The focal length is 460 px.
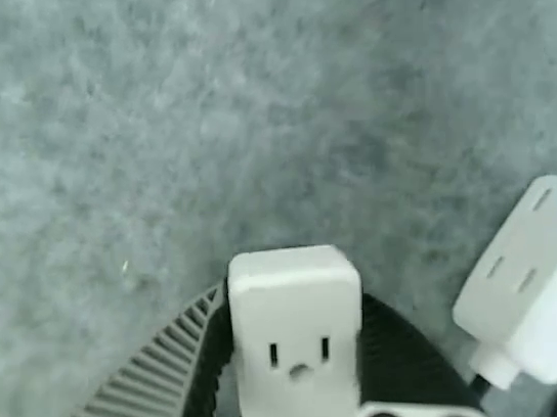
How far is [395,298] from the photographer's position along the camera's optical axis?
141mm

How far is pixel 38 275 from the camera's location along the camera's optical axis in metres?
0.12

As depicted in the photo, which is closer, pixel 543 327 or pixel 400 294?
pixel 543 327

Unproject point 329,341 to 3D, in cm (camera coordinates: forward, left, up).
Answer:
(11.0, -1.2, -3.1)

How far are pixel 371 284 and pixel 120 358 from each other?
0.243ft

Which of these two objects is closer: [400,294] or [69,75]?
[69,75]

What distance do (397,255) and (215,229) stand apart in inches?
2.15

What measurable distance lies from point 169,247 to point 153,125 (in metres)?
0.03

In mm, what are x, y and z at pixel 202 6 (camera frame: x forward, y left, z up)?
(115, 19, 50)

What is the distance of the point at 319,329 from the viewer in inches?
4.27

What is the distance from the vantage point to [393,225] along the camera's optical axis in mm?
136

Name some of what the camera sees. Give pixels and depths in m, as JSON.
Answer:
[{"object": "white outlet socket", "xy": [294, 283], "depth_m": 0.105}]

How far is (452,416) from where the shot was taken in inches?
3.07

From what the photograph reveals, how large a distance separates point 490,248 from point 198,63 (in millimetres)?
98

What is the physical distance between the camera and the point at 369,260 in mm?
137

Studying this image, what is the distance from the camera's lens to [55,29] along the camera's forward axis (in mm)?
111

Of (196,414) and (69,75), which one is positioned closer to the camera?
(196,414)

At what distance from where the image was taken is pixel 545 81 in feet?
0.44
